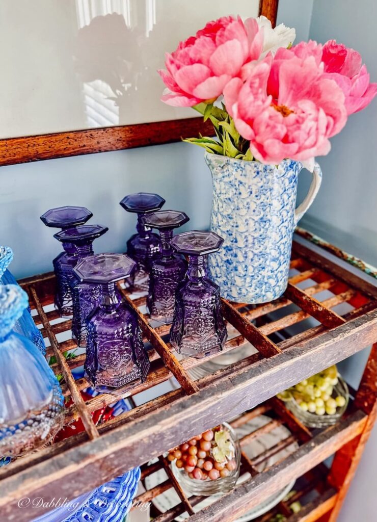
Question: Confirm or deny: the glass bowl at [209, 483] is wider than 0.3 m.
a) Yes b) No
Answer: b) No

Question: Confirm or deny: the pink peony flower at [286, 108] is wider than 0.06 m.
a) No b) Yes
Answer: b) Yes

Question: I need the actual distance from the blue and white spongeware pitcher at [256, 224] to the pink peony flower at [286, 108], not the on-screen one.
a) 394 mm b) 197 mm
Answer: b) 197 mm

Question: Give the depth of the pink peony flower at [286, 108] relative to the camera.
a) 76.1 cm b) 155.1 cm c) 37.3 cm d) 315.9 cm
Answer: a) 76.1 cm

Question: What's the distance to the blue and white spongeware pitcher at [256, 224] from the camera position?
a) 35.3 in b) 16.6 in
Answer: a) 35.3 in

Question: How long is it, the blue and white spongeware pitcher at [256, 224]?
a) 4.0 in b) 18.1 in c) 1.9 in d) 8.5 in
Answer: d) 8.5 in

